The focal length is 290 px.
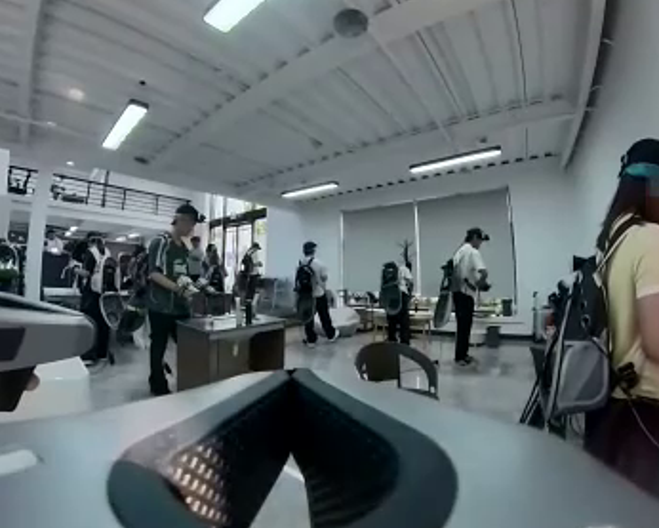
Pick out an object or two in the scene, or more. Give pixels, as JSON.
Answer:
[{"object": "yellow shirt", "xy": [625, 286]}]

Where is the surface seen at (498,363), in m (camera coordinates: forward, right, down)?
(3.331, 2.101, 1.262)

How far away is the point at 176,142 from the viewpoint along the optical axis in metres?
3.163

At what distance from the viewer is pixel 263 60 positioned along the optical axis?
6.433ft

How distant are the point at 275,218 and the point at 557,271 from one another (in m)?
4.798

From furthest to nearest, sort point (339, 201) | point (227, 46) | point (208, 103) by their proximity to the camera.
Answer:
point (339, 201), point (208, 103), point (227, 46)

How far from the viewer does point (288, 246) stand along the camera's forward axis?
5.195 metres

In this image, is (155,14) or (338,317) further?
(338,317)

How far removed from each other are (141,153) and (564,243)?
6.525 metres

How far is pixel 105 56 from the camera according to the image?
1536mm

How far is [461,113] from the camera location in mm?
2874

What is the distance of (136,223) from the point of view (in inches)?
184.58

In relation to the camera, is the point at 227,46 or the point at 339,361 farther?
the point at 339,361

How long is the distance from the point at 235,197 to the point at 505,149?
14.531 feet

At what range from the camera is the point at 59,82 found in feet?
5.437

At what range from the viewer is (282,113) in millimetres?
2835

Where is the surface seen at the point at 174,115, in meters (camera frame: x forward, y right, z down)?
(2.611, -1.695, -1.614)

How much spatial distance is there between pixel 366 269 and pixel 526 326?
292.5cm
